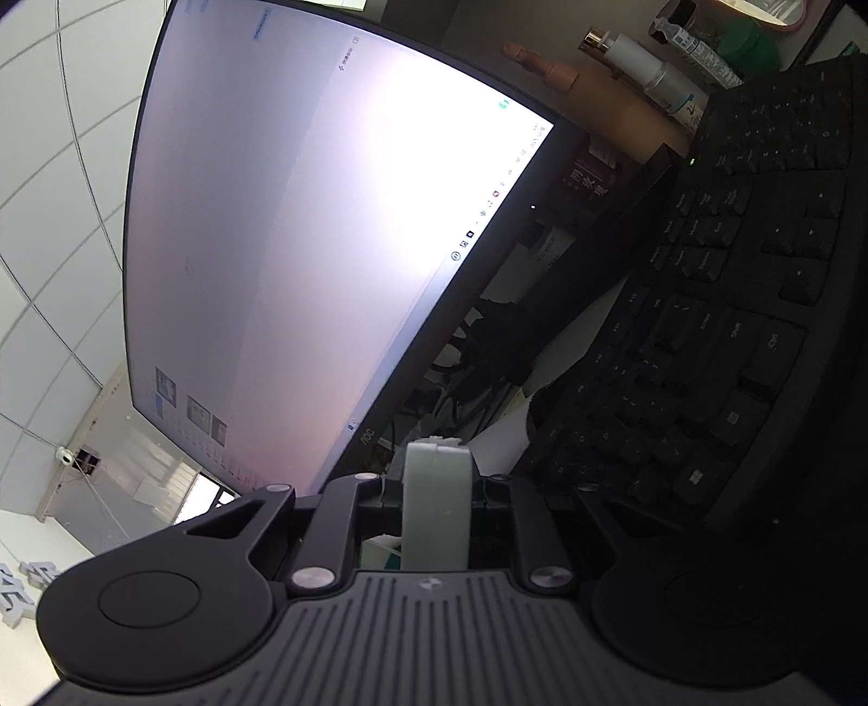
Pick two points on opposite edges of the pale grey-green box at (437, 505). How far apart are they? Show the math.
True span ≈ 1.5 cm
Opposite edges: (402, 504), (471, 506)
Span in the image = √((471 - 402)² + (506 - 504)²) = 69 px
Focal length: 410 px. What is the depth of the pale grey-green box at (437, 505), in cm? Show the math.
Distance = focal length × true span / span in the image = 410 × 1.5 / 69 = 8.9 cm
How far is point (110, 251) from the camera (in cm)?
175.6
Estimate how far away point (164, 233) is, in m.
0.311
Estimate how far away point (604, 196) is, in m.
0.319
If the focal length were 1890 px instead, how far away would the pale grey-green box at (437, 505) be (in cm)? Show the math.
Distance = focal length × true span / span in the image = 1890 × 1.5 / 69 = 41.1 cm
